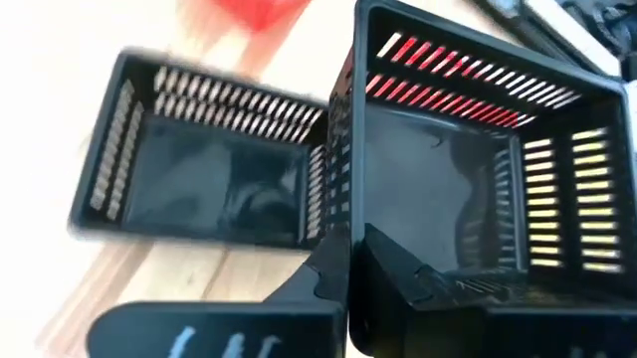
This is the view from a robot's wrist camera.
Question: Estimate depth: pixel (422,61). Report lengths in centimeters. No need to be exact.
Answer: The camera is separated from pixel (422,61) by 15 centimeters.

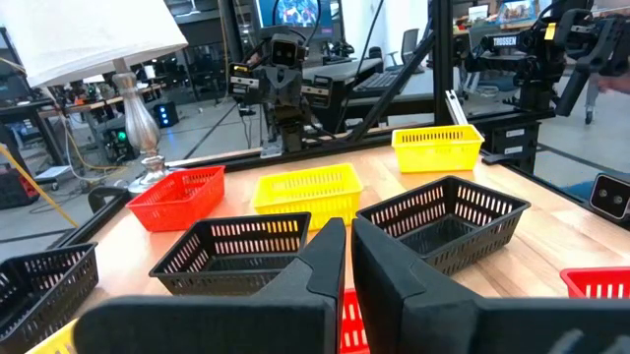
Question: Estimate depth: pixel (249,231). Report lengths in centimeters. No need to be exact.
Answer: The camera is separated from pixel (249,231) by 40 centimeters.

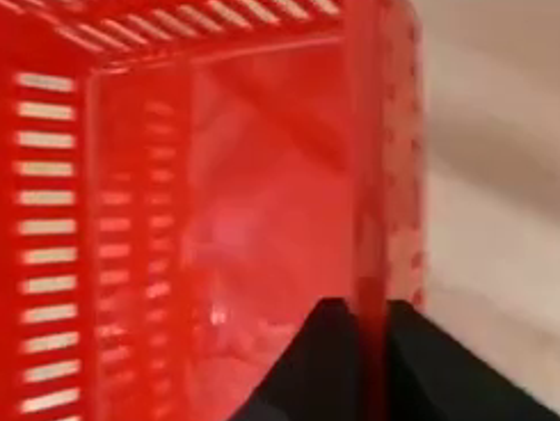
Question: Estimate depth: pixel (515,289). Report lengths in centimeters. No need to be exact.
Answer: The camera is separated from pixel (515,289) by 28 centimeters.

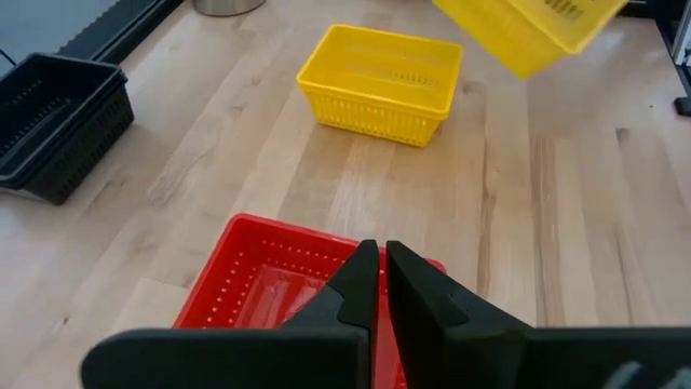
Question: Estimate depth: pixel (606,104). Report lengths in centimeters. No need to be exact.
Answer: The camera is separated from pixel (606,104) by 41 centimeters.

